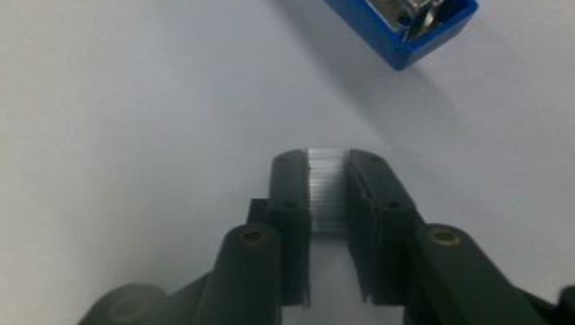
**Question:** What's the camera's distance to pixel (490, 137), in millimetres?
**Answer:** 113 millimetres

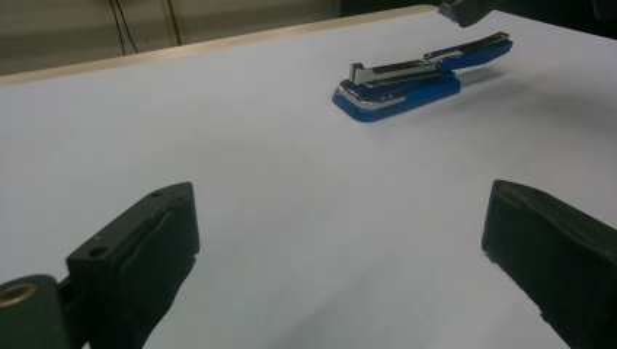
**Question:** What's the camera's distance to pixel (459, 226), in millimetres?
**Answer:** 197 millimetres

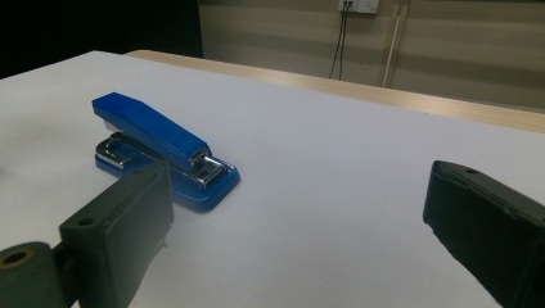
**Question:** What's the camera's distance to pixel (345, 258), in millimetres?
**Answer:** 170 millimetres

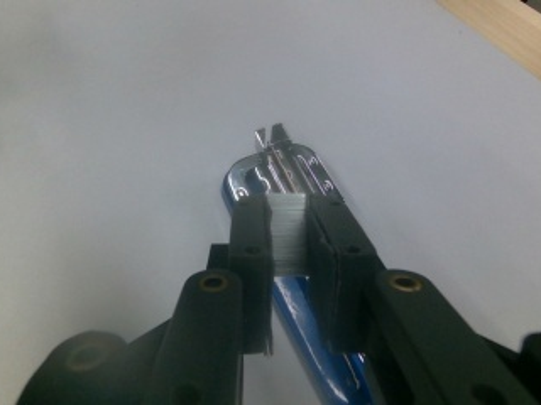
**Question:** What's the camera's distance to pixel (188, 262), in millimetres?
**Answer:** 188 millimetres

